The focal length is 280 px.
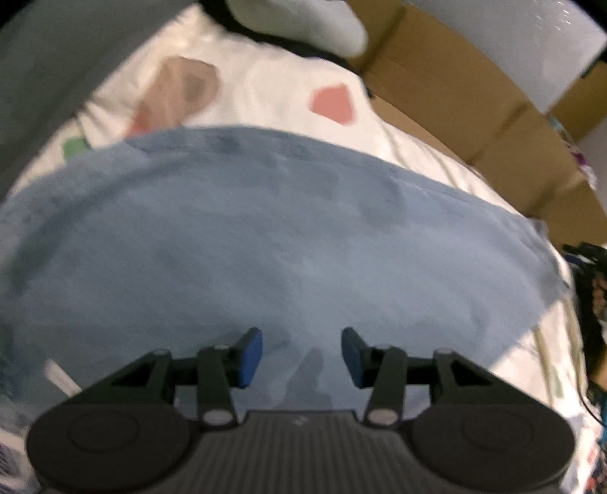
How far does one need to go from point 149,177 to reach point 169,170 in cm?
1.5

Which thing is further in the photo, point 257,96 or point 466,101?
point 466,101

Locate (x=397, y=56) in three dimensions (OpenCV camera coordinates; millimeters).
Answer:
(188, -396, 389)

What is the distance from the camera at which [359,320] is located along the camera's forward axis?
0.199 m

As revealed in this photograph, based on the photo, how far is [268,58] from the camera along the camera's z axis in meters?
0.233

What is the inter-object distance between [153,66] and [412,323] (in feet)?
1.082

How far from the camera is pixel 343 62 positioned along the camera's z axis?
0.298m

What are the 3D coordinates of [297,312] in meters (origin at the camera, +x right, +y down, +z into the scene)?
(0.000, 0.028, 0.180)

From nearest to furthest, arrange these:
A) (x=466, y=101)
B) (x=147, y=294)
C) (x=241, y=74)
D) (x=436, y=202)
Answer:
(x=147, y=294)
(x=241, y=74)
(x=436, y=202)
(x=466, y=101)

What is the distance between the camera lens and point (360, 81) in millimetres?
292

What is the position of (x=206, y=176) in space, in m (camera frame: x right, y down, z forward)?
(-0.065, -0.066, 0.186)

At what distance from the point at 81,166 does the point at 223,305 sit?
138mm

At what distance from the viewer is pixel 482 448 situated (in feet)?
0.130

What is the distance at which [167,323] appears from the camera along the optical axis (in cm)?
14.3

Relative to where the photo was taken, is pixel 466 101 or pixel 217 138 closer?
pixel 217 138

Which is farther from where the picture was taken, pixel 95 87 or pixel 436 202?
pixel 436 202

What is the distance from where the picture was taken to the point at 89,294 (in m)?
0.131

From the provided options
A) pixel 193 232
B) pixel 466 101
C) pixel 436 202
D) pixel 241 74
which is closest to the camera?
pixel 193 232

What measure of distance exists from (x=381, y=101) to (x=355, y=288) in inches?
17.35

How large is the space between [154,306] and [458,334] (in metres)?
0.254

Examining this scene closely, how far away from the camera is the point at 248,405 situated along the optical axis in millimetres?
144

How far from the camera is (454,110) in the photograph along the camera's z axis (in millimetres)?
435

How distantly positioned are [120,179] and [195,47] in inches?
6.87
